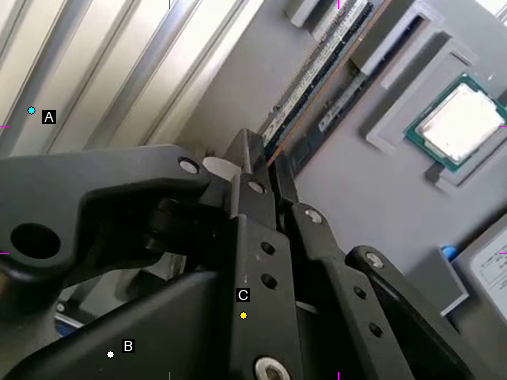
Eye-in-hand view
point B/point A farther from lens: Point A.
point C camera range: 7.1 centimetres.
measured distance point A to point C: 19.2 centimetres.
